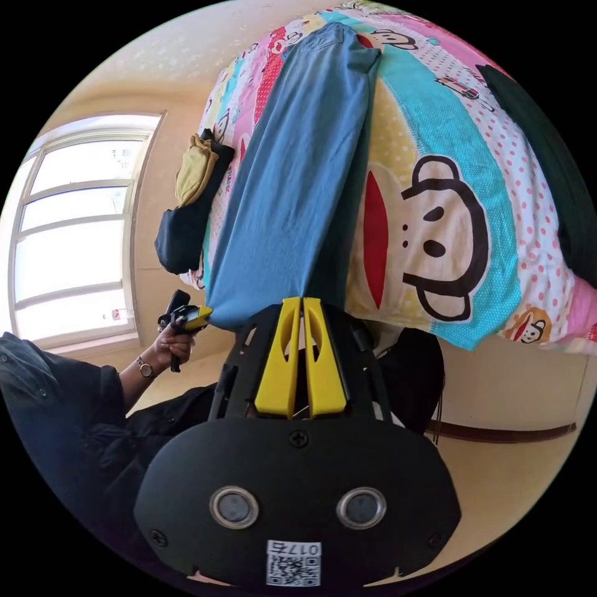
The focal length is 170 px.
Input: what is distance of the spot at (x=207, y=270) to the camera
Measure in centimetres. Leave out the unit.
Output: 55.1
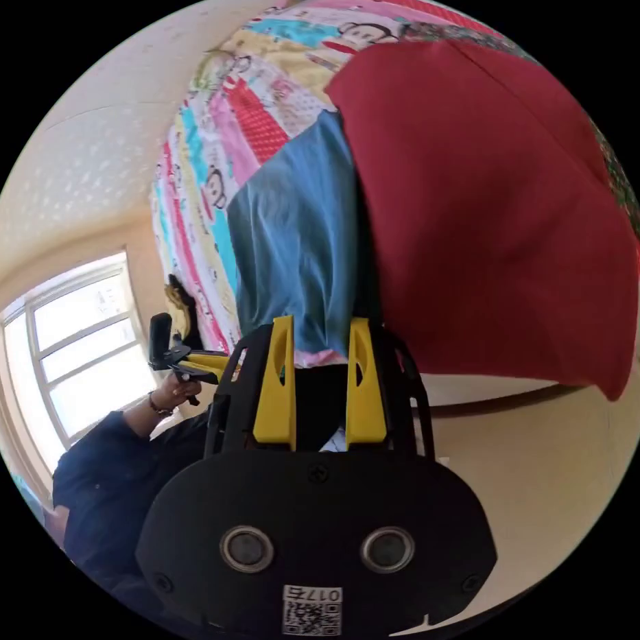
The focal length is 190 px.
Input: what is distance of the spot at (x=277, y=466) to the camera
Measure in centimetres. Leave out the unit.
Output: 4.4
